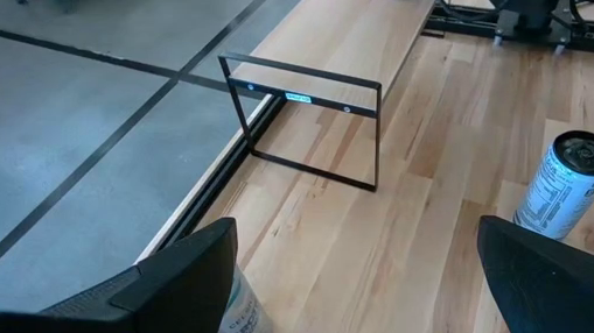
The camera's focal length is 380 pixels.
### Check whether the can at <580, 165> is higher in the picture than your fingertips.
Yes.

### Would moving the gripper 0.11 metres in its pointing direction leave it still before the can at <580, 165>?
Yes.

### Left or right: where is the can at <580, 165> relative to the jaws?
From what I can see, right.

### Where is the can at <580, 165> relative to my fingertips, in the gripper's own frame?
Move the gripper 0.212 metres right, 0.052 metres down and 0.213 metres forward.

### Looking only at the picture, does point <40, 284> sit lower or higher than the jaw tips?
In the picture, point <40, 284> appears lower than the jaw tips.

